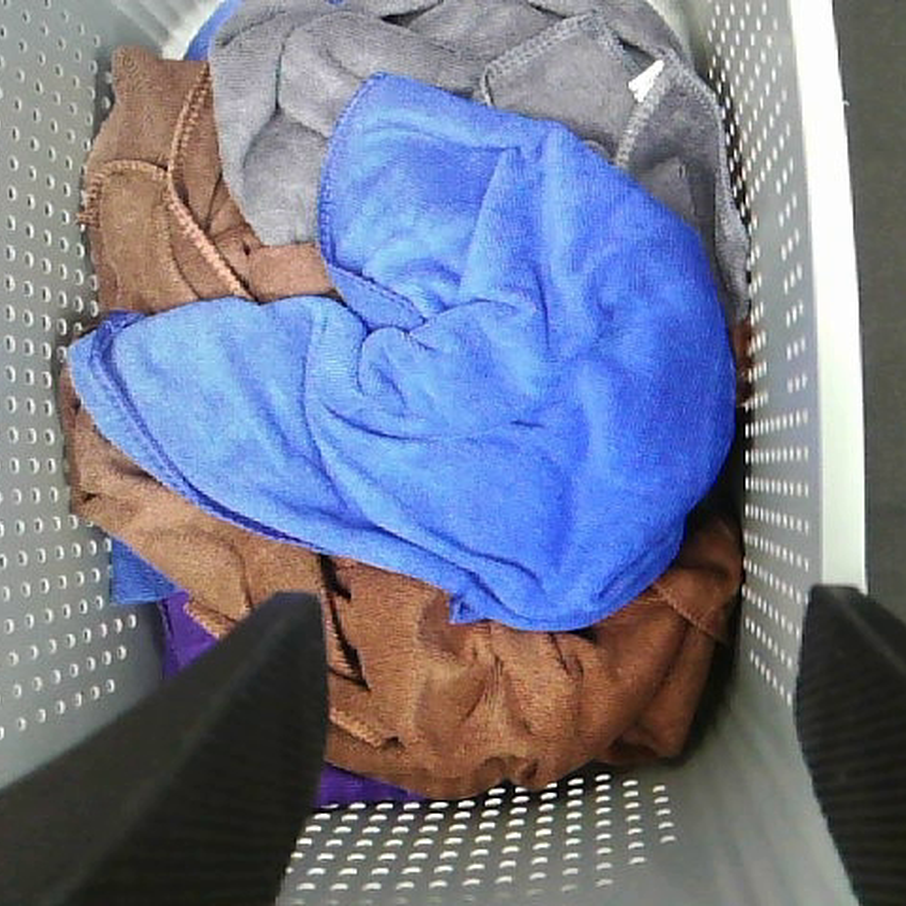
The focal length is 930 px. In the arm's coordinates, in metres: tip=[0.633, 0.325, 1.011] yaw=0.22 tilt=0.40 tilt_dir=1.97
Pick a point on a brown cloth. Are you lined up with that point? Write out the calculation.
Brown cloth: pixel (446, 708)
Where the gripper would land: (590, 514)
Gap right in the image: about -0.049 m
Gap up in the image: about -0.067 m
Image right, in the arm's axes = (cos(yaw), sin(yaw)) = (cos(0.22), sin(0.22)) = (0.976, 0.218)
Image up, in the arm's axes = (-sin(yaw), cos(yaw)) = (-0.218, 0.976)
Move = gap right * image right + gap up * image up = -0.049 * (0.976, 0.218) + (-0.067) * (-0.218, 0.976) = (-0.033, -0.076) m
Target = tip + move = (0.633, 0.325) + (-0.033, -0.076) = (0.600, 0.249) m
Distance to move = sqrt((-0.033)^2 + (-0.076)^2) = 0.083 m
Lined up (within 0.02 m)? 0.083 >= 0.02, so no
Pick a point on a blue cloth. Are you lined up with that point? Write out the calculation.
Blue cloth: pixel (501, 429)
Where the gripper would land: (590, 514)
Gap right in the image: about -0.033 m
Gap up in the image: about 0.031 m
Image right, in the arm's axes = (cos(yaw), sin(yaw)) = (cos(0.22), sin(0.22)) = (0.976, 0.218)
Image up, in the arm's axes = (-sin(yaw), cos(yaw)) = (-0.218, 0.976)
Move = gap right * image right + gap up * image up = -0.033 * (0.976, 0.218) + 0.031 * (-0.218, 0.976) = (-0.039, 0.023) m
Target = tip + move = (0.633, 0.325) + (-0.039, 0.023) = (0.594, 0.348) m
Distance to move = sqrt((-0.039)^2 + 0.023^2) = 0.045 m
Lined up (within 0.02 m)? 0.045 >= 0.02, so no
